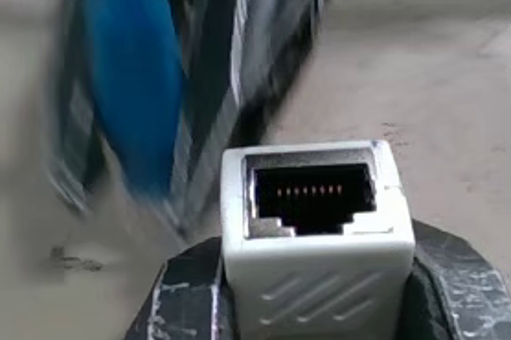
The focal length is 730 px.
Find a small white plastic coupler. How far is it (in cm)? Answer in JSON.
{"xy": [315, 287], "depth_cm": 7.8}
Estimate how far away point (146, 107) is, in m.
0.092
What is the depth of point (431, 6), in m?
0.178
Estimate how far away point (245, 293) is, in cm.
7.9
